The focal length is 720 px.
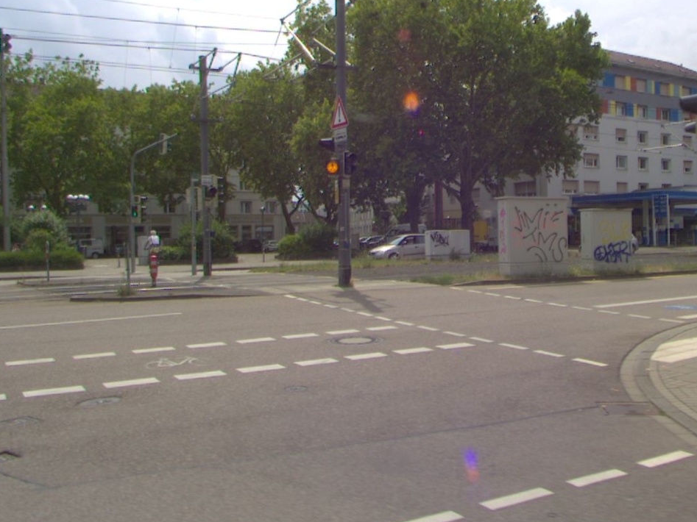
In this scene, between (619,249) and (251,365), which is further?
(619,249)

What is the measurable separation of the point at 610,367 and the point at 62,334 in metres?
7.94

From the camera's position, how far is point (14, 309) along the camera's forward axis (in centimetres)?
1483

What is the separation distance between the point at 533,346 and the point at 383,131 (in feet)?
134

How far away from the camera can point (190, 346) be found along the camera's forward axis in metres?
9.95

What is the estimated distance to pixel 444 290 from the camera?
660 inches

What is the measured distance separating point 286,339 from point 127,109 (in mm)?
69616

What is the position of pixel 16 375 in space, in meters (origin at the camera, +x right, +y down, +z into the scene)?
(-3.50, 1.16, 8.23)

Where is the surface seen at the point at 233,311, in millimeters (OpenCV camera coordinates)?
(-2062, 879, 13638)

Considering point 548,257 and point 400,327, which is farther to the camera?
point 548,257

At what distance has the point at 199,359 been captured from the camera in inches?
352

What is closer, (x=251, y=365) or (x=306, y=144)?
(x=251, y=365)

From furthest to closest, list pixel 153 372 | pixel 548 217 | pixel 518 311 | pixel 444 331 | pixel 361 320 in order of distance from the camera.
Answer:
1. pixel 548 217
2. pixel 518 311
3. pixel 361 320
4. pixel 444 331
5. pixel 153 372

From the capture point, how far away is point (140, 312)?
45.2 feet

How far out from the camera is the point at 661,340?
9.62 meters

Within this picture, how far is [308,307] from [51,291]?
8.55 meters

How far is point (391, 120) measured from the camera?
4759 cm

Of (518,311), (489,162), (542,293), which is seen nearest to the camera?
(518,311)

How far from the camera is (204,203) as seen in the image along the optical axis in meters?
28.2

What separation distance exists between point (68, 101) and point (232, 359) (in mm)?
62886

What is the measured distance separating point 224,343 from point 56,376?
8.27 ft

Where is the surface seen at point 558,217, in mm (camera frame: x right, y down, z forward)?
(5810, -1133, 19408)

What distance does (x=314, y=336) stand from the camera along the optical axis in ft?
35.0
